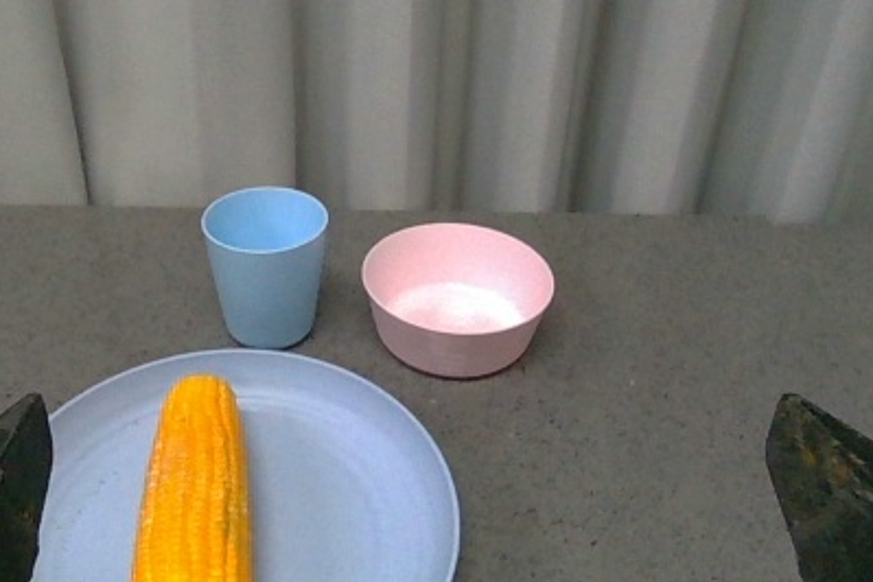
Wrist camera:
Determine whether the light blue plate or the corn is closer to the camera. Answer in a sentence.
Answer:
Looking at the light blue plate and the corn, what sits nearer the lens is the corn.
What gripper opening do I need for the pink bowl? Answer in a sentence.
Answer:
The pink bowl is roughly 4.4 in across.
